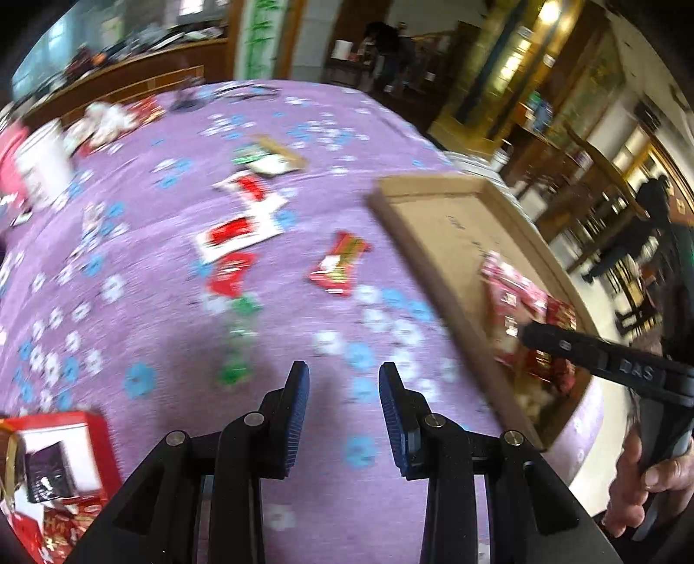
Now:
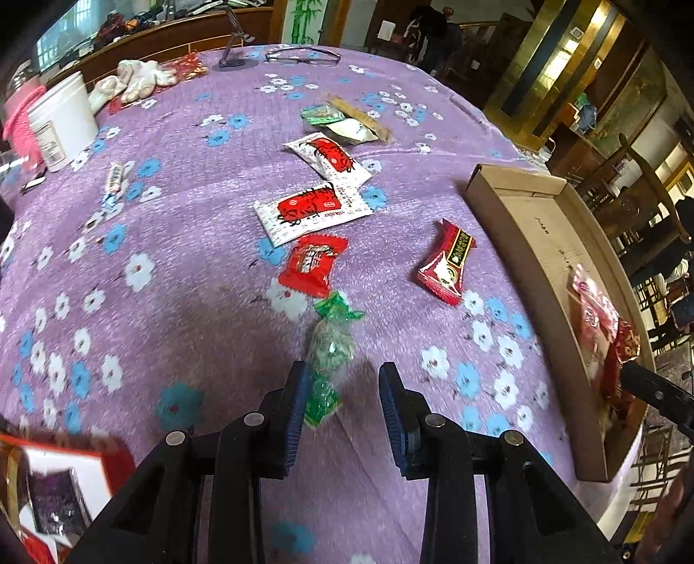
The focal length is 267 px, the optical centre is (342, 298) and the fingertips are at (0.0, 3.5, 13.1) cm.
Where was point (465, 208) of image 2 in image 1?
[369, 217]
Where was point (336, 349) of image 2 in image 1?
[242, 333]
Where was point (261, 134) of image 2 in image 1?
[201, 175]
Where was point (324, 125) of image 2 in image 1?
[247, 163]
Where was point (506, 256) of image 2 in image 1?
[407, 253]
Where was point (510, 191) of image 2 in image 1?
[422, 195]
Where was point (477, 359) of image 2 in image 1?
[370, 339]
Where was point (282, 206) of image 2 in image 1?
[210, 234]
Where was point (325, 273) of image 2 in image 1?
[240, 281]
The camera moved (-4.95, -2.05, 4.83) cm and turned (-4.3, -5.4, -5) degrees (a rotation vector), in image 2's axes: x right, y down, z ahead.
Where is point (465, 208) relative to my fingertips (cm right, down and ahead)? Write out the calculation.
Match in image 1: (369, 217)
Lens distortion: too large to triangulate
Depth by eye ~ 21.5 cm
Right of the camera ~ 11.1 cm
Down from the camera ~ -8.3 cm
From the fingertips = (right, down, depth) - fingertips = (11.1, -8.3, 21.5) - (0.0, 3.5, 13.1) = (11.1, -11.8, 8.4) cm
Would closing now pinch that exact spot? no
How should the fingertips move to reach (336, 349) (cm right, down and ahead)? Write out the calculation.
Match in image 1: (242, 333)
Lens distortion: too large to triangulate
Depth by eye ~ 12.9 cm
Right of the camera = (x - centre x) * depth / focal length = (336 - 342) * 12.9 / 267 = -0.3 cm
Down from the camera = (y - centre y) * depth / focal length = (349 - 298) * 12.9 / 267 = 2.5 cm
From the fingertips = (right, down, depth) - fingertips = (-0.3, 2.5, 12.9) - (0.0, 3.5, 13.1) = (-0.3, -1.0, -0.2) cm
Would closing now pinch that exact spot? yes
